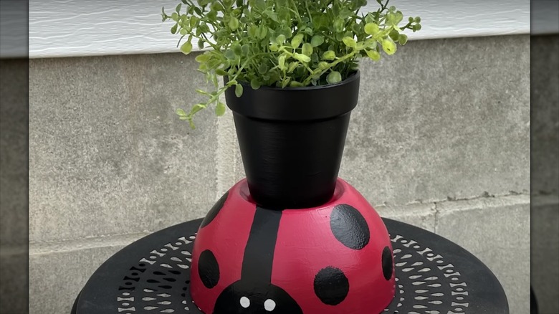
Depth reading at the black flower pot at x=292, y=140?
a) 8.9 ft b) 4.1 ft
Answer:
b) 4.1 ft
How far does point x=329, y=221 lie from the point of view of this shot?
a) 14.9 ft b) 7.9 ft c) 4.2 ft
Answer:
c) 4.2 ft
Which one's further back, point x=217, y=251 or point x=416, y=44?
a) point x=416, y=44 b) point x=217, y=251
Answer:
a) point x=416, y=44
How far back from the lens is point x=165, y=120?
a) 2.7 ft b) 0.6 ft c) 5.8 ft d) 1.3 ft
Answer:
c) 5.8 ft
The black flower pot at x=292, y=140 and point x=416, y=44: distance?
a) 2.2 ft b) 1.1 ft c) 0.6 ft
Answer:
a) 2.2 ft
